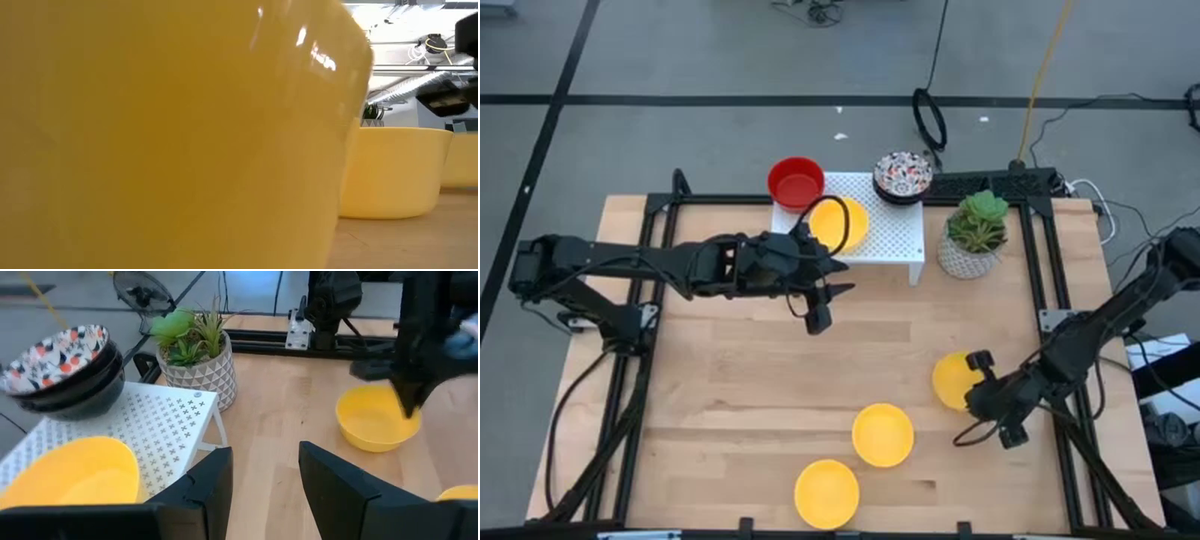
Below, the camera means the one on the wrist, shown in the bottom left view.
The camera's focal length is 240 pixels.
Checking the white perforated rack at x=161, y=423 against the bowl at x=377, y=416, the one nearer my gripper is the white perforated rack.
